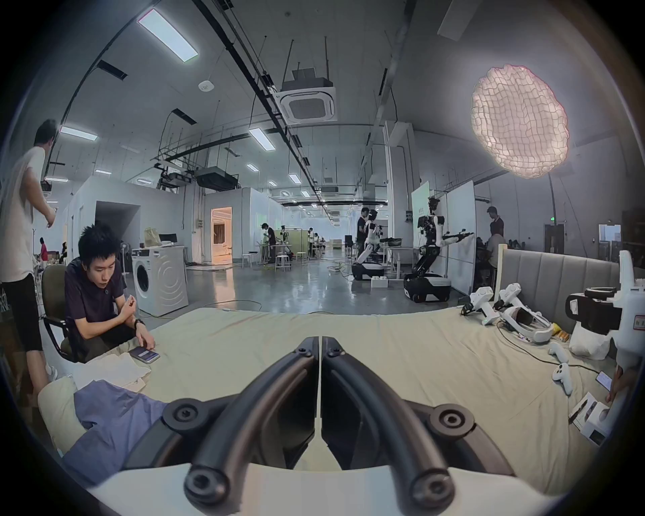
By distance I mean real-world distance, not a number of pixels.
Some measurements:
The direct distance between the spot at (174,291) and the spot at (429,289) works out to 3.4 m.
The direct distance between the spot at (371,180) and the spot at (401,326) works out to 7.0 m.
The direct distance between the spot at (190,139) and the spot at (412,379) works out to 7.8 m.
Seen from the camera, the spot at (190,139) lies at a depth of 4.7 m.
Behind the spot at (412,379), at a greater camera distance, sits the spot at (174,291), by 1.5 m.
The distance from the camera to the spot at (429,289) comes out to 2.3 m.
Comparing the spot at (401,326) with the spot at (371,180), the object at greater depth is the spot at (371,180).
